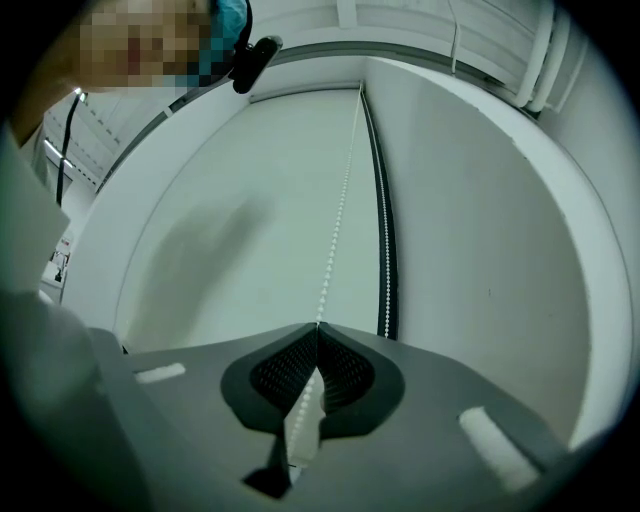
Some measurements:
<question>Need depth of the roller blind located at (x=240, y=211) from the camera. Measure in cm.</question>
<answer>Around 29.3 centimetres.</answer>
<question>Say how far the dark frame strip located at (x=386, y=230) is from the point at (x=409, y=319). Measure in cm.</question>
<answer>I'd say 14.7 centimetres.</answer>
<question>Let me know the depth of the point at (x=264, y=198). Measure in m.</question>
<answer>0.299 metres or so.</answer>
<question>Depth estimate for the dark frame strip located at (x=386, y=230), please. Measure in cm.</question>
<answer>24.7 centimetres or so.</answer>
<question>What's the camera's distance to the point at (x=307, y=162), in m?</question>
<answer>Roughly 0.331 metres from the viewpoint.</answer>
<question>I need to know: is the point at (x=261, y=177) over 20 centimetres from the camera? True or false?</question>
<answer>True</answer>
